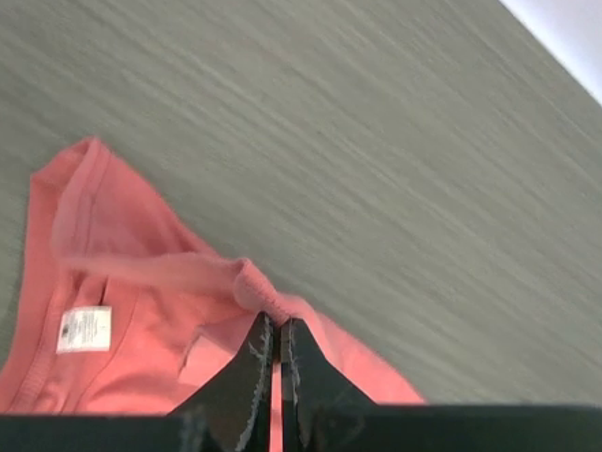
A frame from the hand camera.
The spot at (12, 316) is at a depth of 12.5 inches.
Seen from the camera, the spot at (403, 99) lies at a depth of 17.9 inches.
The estimated depth of the spot at (352, 228) from the camera is 16.8 inches.
Looking at the spot at (355, 205) and the spot at (587, 223), the camera sits closer to the spot at (355, 205).
The spot at (332, 165) appears at a camera distance of 16.6 inches.
The 3D distance between the spot at (332, 165) and the spot at (414, 129) comes to 3.4 inches.
Between the spot at (587, 223) and the spot at (12, 316), the distance is 20.6 inches.
